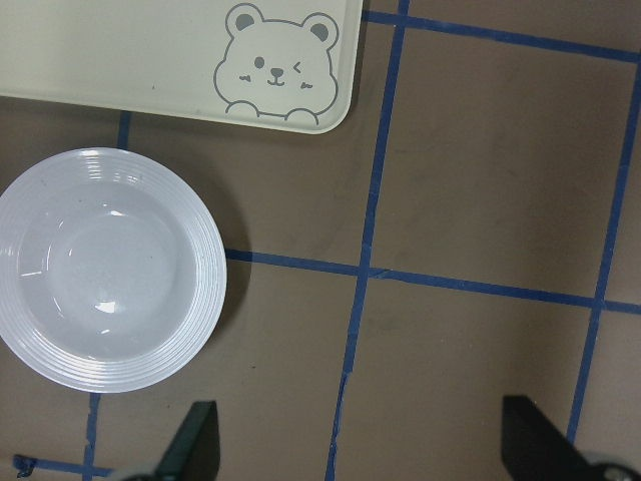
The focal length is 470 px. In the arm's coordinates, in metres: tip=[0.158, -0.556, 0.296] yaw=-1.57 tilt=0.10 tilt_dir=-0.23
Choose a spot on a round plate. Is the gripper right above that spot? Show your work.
Round plate: pixel (105, 269)
Going straight down, the gripper lands at: (329, 294)
Gap right in the picture ≈ -0.214 m
Gap up in the picture ≈ 0.029 m
Picture right, in the arm's axes = (cos(yaw), sin(yaw)) = (cos(-1.57), sin(-1.57)) = (0.001, -1.000)
Picture up, in the arm's axes = (-sin(yaw), cos(yaw)) = (1.000, 0.001)
Move = gap right × picture right + gap up × picture up = -0.214 × (0.001, -1.000) + 0.029 × (1.000, 0.001) = (0.029, 0.214) m
New position = tip + move = (0.158, -0.556) + (0.029, 0.214) = (0.187, -0.342) m
Length of the move = √(0.029² + 0.214²) = 0.216 m
Lined up (within 0.02 m)? 0.216 ≥ 0.02, so no
